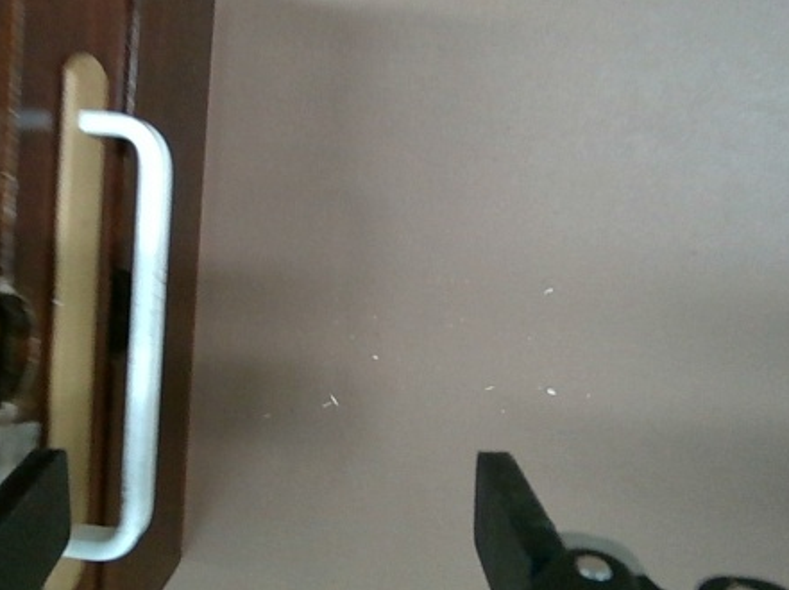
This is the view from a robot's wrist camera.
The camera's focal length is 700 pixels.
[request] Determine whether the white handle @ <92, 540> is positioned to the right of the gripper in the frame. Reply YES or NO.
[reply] NO
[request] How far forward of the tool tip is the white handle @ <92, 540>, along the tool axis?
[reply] 8.2 cm
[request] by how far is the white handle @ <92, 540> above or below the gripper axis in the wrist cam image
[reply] 6.0 cm down
